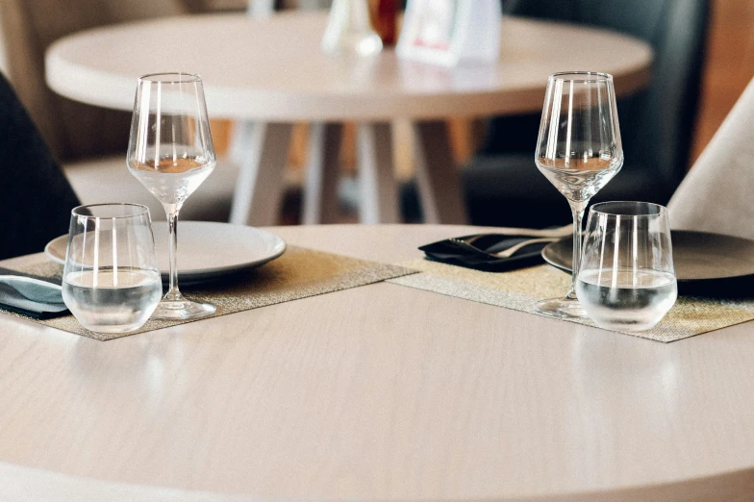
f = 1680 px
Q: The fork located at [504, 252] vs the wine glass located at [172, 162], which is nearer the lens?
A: wine glass
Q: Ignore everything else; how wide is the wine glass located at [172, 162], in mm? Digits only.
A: 81
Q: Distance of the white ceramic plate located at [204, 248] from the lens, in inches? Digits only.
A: 68.8
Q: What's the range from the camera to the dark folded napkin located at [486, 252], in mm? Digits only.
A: 1738
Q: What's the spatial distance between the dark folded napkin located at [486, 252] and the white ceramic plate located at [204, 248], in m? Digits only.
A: 0.293
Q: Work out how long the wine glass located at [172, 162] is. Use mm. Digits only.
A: 224
